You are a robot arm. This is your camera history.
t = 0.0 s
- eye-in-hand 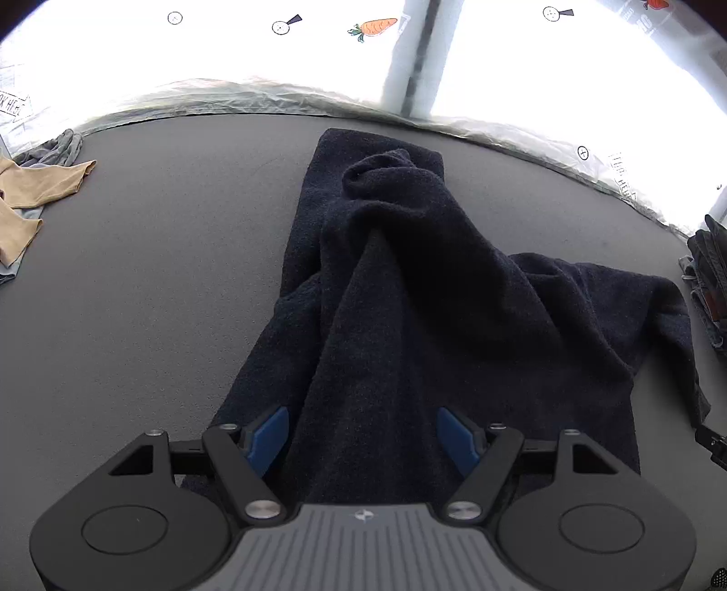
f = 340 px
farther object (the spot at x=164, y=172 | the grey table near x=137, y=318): The spot at x=164, y=172
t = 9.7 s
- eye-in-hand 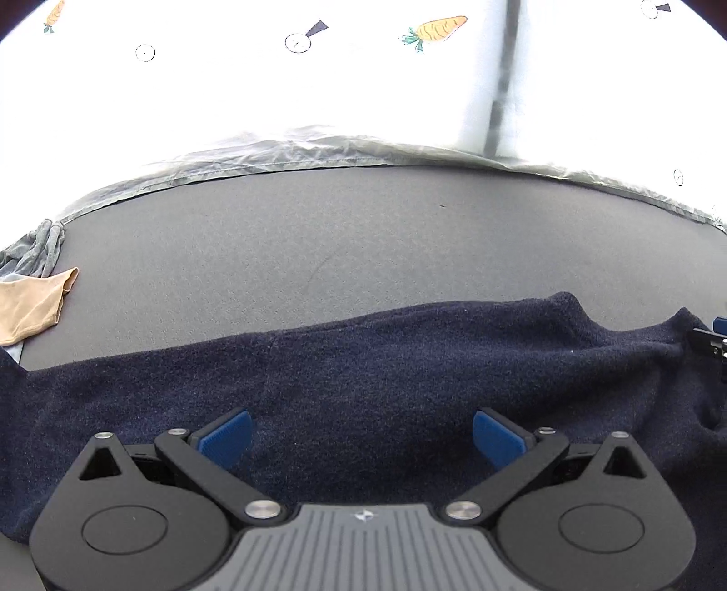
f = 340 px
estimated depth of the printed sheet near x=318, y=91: 34 centimeters
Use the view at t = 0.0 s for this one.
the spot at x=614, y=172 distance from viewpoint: 51 centimeters
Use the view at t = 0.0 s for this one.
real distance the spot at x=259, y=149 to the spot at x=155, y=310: 25 centimeters
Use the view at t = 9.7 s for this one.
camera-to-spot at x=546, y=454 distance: 8 centimeters
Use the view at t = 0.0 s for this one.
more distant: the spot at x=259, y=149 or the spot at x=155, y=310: The spot at x=259, y=149
